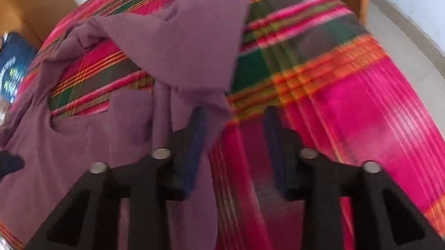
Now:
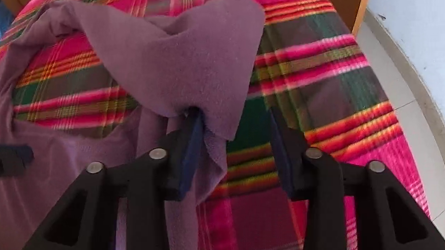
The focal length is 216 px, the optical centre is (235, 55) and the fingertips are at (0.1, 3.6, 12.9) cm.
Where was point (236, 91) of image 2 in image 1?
[226, 47]
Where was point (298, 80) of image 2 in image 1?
[287, 33]
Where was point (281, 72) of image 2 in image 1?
[273, 30]
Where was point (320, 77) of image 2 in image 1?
[306, 27]
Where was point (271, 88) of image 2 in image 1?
[265, 42]
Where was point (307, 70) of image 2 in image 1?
[294, 24]
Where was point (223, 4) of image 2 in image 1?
out of view
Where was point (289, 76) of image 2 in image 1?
[279, 31]
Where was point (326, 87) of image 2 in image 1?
[312, 33]
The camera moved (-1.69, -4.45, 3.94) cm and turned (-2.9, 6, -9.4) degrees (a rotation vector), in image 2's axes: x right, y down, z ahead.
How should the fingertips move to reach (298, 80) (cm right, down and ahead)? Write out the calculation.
Match in image 1: (287, 33)
Lens distortion: small
Without the rotation = (287, 33) rotated by (2.9, -6, 9.4) degrees = (268, 29)
Shift in y = 29 − 80 = -51 px
Pixels from centre = 29 − 55 = -26 px
Depth = (focal length × move down − pixels from centre × move ahead) / shift = (216 × (-4.45) − (-26) × 3.94) / (-51) = (-961.2 − (-102.44)) / (-51) = -858.76 / (-51) = 16.8 cm
Right of the camera = (x − centre x) × depth / focal length = (298 − 235) × 16.8 / 216 = 4.9 cm
Down from the camera = (y − centre y) × depth / focal length = (80 − 55) × 16.8 / 216 = 1.9 cm
Offset = (right, down, depth) − fingertips = (4.9, 1.9, 16.8) − (0.1, 3.6, 12.9) = (4.8, -1.7, 3.9) cm
Between the fingers? no
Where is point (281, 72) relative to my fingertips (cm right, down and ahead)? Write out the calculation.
Match in image 1: (273, 30)
Lens distortion: small
Without the rotation = (273, 30) rotated by (2.9, -6, 9.4) degrees = (255, 24)
Shift in y = 24 − 72 = -48 px
Pixels from centre = 24 − 55 = -31 px
Depth = (focal length × move down − pixels from centre × move ahead) / shift = (216 × (-4.45) − (-31) × 3.94) / (-48) = (-961.2 − (-122.14)) / (-48) = -839.06 / (-48) = 17.5 cm
Right of the camera = (x − centre x) × depth / focal length = (281 − 235) × 17.5 / 216 = 3.7 cm
Down from the camera = (y − centre y) × depth / focal length = (72 − 55) × 17.5 / 216 = 1.4 cm
Offset = (right, down, depth) − fingertips = (3.7, 1.4, 17.5) − (0.1, 3.6, 12.9) = (3.6, -2.2, 4.6) cm
Between the fingers? no
